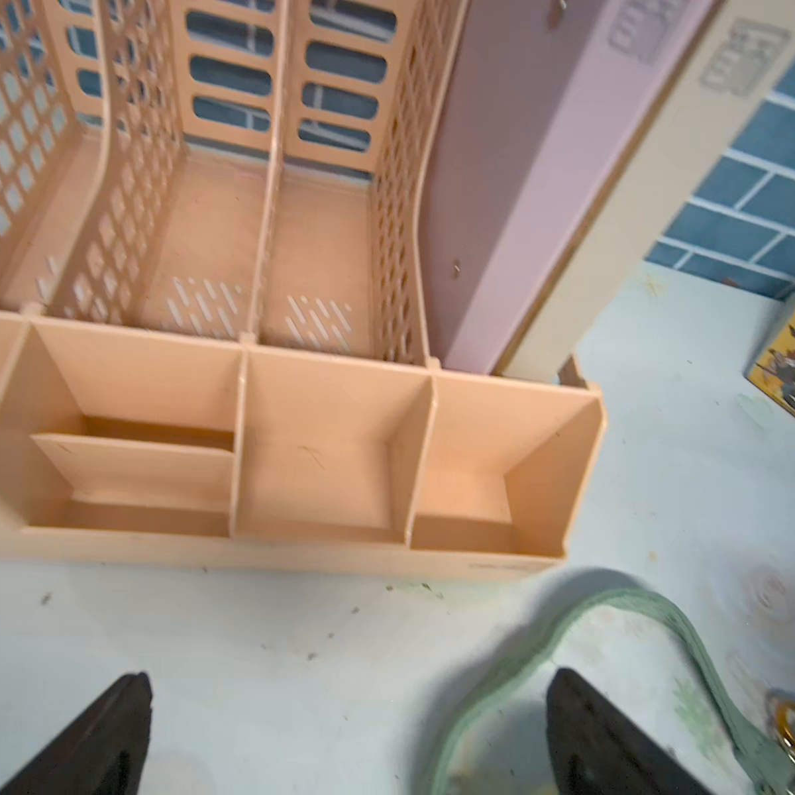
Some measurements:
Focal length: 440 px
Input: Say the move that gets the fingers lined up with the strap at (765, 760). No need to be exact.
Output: right 0.23 m and down 0.17 m
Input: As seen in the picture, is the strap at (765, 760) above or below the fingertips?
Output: below
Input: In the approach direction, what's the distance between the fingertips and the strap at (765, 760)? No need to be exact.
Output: about 0.08 m
